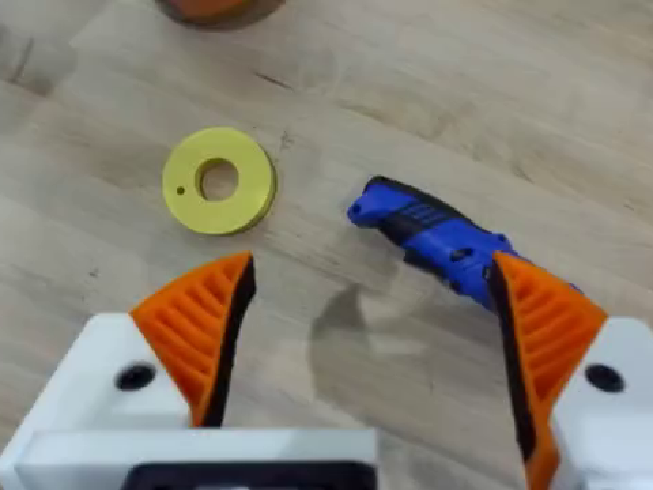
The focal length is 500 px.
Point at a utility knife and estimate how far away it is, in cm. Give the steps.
Location: (431, 238)
Edge pixels: (417, 266), (449, 206)
Apparent size = √((449 - 417)² + (266 - 206)²) = 68 px
Actual size ≈ 5.2 cm
Depth = focal length · actual size / apparent size = 500 · 5.2 / 68 = 38.2 cm
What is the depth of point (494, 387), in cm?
38.7
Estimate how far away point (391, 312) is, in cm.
39.8
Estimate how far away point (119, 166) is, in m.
0.424
